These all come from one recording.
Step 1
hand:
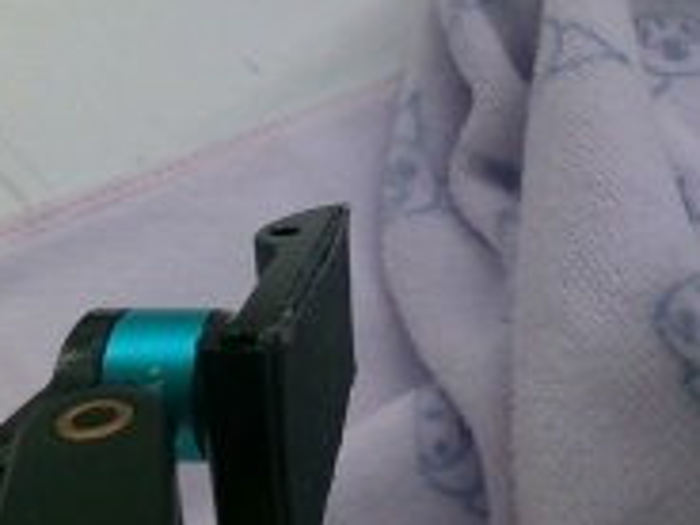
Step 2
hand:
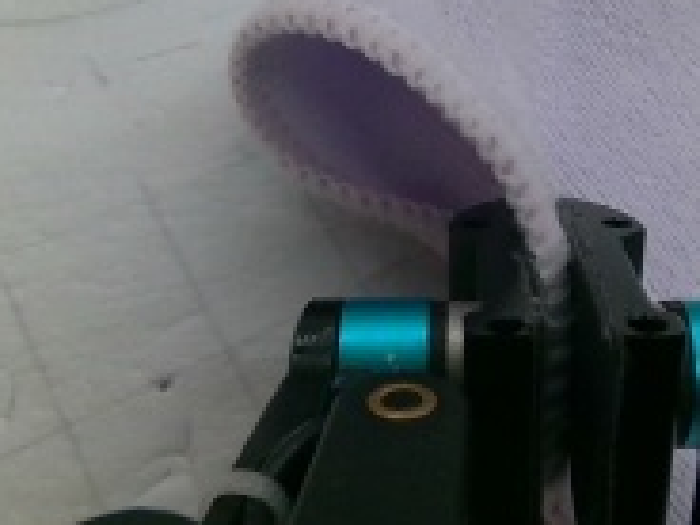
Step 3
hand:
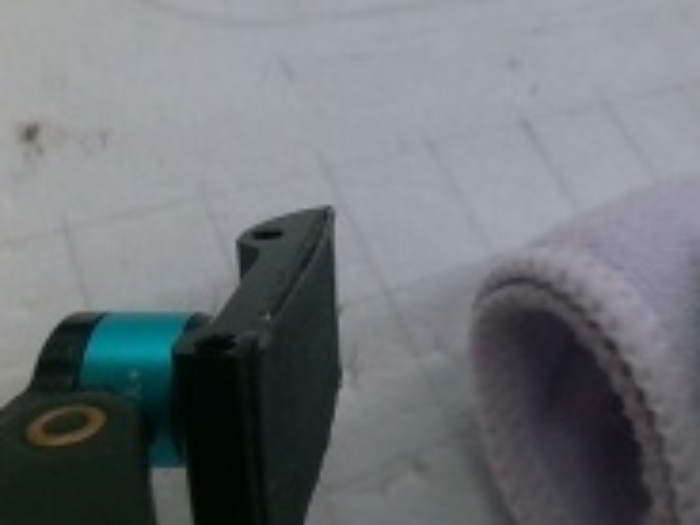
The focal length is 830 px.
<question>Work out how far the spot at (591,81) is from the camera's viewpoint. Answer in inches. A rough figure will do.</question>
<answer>Around 6 inches.</answer>
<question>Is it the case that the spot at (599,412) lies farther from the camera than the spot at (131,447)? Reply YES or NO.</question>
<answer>YES</answer>
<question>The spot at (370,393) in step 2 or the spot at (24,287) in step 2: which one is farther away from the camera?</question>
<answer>The spot at (24,287) in step 2 is the more distant one.</answer>
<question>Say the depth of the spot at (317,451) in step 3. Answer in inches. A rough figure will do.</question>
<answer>Maybe 3 inches.</answer>
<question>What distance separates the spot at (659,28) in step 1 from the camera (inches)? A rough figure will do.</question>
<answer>Its depth is about 7 inches.</answer>
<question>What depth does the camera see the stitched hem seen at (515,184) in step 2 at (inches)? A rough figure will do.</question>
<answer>The depth is 3 inches.</answer>
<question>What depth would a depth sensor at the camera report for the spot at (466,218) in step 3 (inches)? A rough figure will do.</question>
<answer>Roughly 5 inches from the viewpoint.</answer>
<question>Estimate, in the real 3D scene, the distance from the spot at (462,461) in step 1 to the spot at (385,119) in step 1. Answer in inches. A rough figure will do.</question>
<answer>About 4 inches.</answer>
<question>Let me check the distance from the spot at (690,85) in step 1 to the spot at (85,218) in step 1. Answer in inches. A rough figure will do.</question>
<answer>I'd say 5 inches.</answer>
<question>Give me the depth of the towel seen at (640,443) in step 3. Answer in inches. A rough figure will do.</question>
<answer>It's about 3 inches away.</answer>
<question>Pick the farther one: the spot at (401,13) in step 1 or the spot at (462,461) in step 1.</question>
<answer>The spot at (401,13) in step 1 is deeper.</answer>
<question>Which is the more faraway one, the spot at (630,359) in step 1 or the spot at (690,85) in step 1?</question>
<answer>The spot at (690,85) in step 1.</answer>
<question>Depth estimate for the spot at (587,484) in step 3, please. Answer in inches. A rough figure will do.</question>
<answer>It's about 4 inches away.</answer>
